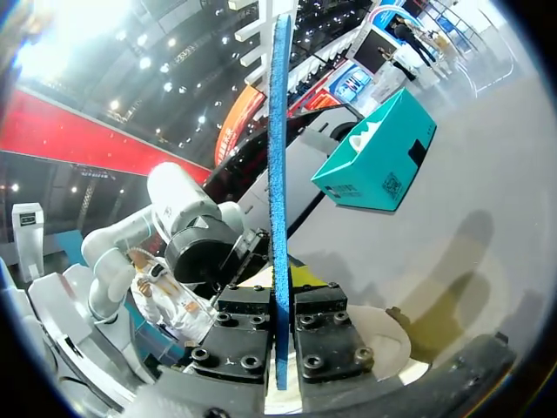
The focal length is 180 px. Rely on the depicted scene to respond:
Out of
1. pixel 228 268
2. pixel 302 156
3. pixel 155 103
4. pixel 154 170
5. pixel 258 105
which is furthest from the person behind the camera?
pixel 258 105

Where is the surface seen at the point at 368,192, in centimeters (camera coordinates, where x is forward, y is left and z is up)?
(36.9, -19.2, 1.8)

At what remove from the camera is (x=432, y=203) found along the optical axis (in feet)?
0.776

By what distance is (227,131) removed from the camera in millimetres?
5923

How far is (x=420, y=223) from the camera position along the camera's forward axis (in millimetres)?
240

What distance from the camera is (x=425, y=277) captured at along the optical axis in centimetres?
16.8

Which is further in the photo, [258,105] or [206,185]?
[258,105]

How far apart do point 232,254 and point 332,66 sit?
848.4 cm

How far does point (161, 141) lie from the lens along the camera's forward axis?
472.4 centimetres

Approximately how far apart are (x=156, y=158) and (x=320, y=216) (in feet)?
19.365

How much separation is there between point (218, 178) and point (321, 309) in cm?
280.0

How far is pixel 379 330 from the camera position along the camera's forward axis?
3.83 inches

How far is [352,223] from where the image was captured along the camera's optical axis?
0.472m

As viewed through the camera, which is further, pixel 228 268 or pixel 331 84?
pixel 331 84

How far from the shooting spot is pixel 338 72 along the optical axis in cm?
584.8

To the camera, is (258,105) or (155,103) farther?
(258,105)

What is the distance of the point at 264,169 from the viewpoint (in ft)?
8.938

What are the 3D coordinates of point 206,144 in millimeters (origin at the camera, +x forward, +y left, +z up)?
(5777, 2537, 1958)

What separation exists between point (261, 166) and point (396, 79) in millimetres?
5353

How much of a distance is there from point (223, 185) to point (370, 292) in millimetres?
2677

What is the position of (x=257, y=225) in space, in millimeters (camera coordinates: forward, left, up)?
(2609, 333, -355)

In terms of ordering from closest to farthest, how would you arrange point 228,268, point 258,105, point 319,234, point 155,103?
point 228,268 → point 319,234 → point 155,103 → point 258,105

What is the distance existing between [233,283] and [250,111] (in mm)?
6610
